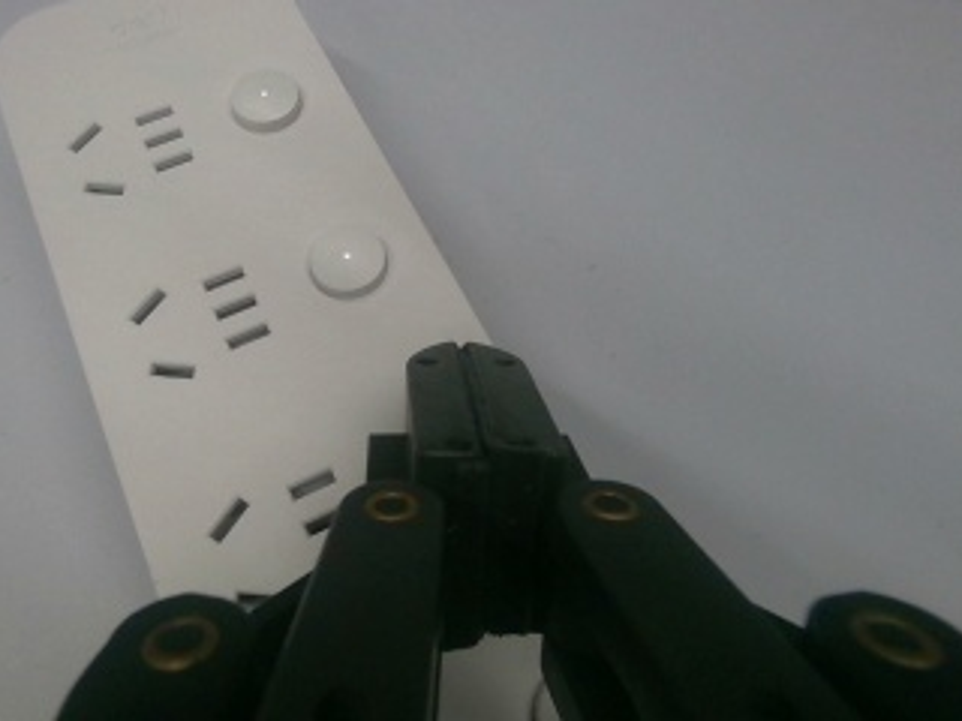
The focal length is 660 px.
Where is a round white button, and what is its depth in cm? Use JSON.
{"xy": [266, 91], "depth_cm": 13.6}
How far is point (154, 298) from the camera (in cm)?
12.0
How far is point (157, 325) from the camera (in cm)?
11.7
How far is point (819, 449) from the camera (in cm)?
14.1
